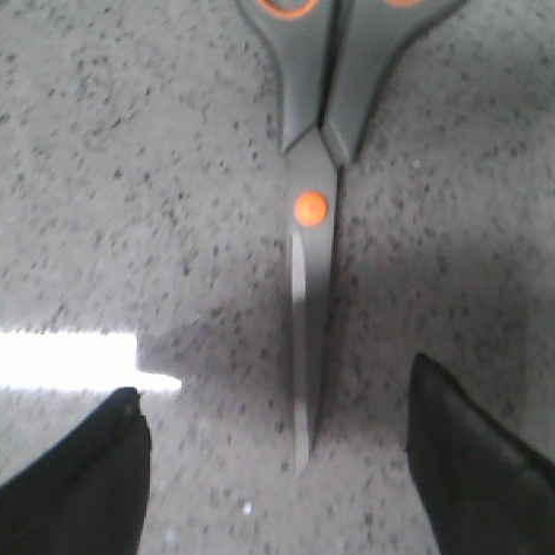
the scissors seen at [313, 234] forward distance from tips along the tool axis ... 7.0 cm
horizontal and vertical TCP correction for the scissors seen at [313, 234] ... right: 1.0 cm, then up: 1.8 cm
